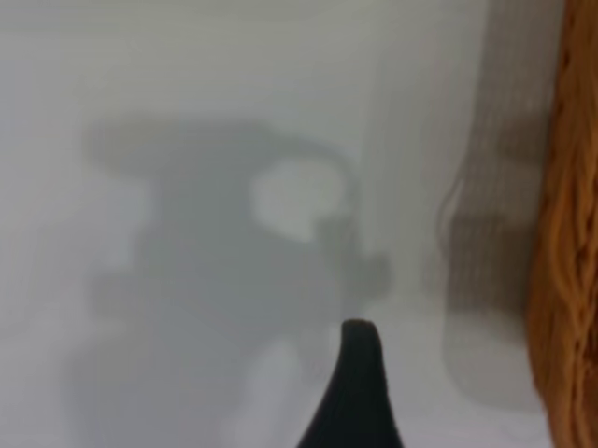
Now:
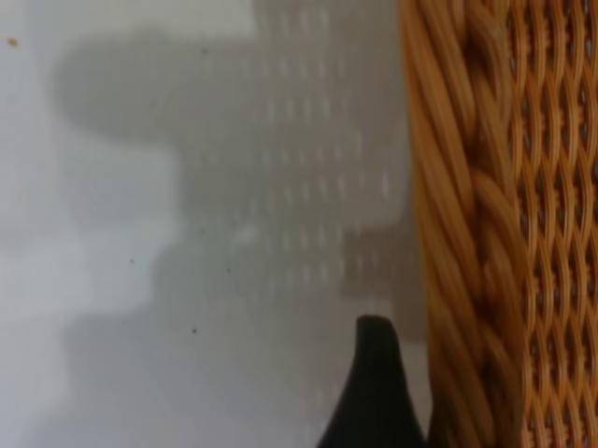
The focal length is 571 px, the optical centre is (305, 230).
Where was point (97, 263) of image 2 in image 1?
[362, 115]
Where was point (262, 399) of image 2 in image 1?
[424, 219]
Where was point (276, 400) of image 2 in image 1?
[431, 222]
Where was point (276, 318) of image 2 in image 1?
[443, 175]
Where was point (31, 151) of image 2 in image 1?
[348, 46]
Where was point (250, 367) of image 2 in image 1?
[423, 198]
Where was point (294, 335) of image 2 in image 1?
[451, 188]
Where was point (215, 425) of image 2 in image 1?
[395, 225]
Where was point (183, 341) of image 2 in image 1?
[392, 171]
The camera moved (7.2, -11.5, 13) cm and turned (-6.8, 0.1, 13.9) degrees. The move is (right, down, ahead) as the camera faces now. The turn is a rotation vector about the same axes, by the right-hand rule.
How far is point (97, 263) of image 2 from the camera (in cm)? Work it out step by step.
Same point in image 1: (362, 115)
Lens distortion: small
With the camera's turn undone = (362, 115) rotated by (6.8, -0.1, -13.9) degrees = (324, 32)
Shift in y = 32 - 263 = -231 px
Pixels from centre = 32 - 230 = -198 px
Depth = (focal length * move down - pixels from centre * move ahead) / shift = (571 * (-11.5) - (-198) * 13) / (-231) = (-6566.5 - (-2574)) / (-231) = -3992.5 / (-231) = 17.3 cm
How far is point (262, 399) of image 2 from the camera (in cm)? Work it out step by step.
Same point in image 1: (424, 219)
Lens distortion: small
With the camera's turn undone = (424, 219) rotated by (6.8, -0.1, -13.9) degrees = (410, 123)
Shift in y = 123 - 399 = -276 px
Pixels from centre = 123 - 230 = -107 px
Depth = (focal length * move down - pixels from centre * move ahead) / shift = (571 * (-11.5) - (-107) * 13) / (-276) = (-6566.5 - (-1391)) / (-276) = -5175.5 / (-276) = 18.8 cm
